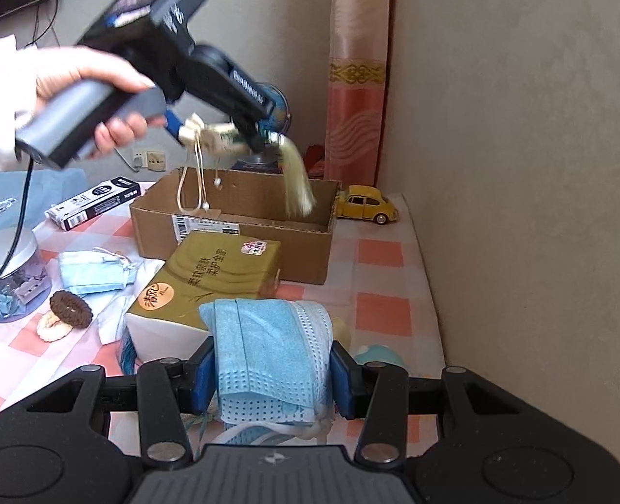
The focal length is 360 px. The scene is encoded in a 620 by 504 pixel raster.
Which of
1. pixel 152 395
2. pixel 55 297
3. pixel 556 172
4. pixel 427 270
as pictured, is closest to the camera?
pixel 152 395

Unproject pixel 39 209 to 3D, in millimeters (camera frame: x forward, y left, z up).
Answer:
(764, 712, 121)

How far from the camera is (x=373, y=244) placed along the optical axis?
46.2cm

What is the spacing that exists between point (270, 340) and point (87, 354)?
0.804 ft

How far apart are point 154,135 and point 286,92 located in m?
0.583

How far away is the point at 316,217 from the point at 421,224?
0.144 meters

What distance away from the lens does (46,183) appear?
79.7cm

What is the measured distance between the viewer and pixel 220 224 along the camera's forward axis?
1.172 feet

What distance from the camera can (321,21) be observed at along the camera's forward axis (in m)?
1.100

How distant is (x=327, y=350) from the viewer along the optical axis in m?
0.125

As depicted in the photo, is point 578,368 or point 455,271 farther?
point 455,271

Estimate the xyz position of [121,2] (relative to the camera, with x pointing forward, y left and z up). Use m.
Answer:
(0.213, 0.146, 0.206)

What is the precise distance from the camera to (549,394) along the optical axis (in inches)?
6.01

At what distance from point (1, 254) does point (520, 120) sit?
1.587ft

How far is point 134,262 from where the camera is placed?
1.306 ft

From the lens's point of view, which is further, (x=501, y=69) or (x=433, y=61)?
(x=433, y=61)

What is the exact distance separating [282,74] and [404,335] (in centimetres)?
116.2

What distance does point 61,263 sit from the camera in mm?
318

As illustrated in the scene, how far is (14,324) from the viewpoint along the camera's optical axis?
287 millimetres

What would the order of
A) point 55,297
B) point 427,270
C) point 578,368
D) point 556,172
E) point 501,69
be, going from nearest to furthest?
point 578,368, point 556,172, point 501,69, point 55,297, point 427,270

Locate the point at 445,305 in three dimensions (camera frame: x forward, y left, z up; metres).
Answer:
(0.345, -0.136, -0.053)

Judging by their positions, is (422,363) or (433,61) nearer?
(422,363)

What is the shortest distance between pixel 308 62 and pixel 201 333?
1.206m
